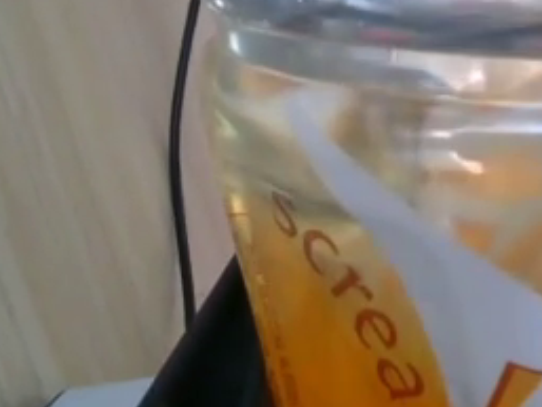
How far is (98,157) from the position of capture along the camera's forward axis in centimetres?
29.2

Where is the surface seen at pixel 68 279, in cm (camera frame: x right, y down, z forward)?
(-6.7, 2.7, 25.6)

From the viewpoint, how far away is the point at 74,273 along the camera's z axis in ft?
0.85

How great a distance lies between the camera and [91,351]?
258 millimetres

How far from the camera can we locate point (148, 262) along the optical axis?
30.9cm

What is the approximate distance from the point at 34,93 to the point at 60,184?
0.106ft

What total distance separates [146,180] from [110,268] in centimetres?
5.8

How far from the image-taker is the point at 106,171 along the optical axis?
0.972 feet

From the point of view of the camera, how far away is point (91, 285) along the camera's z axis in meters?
0.27

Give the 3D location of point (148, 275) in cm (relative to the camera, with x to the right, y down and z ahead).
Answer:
(-4.9, 3.1, 30.7)

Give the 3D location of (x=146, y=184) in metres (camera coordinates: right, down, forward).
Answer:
(-0.052, -0.008, 0.326)

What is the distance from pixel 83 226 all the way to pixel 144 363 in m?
0.06

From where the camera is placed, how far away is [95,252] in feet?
0.90

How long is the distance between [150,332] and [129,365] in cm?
2.2

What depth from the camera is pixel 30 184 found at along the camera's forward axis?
249mm

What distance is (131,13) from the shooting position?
0.35 m
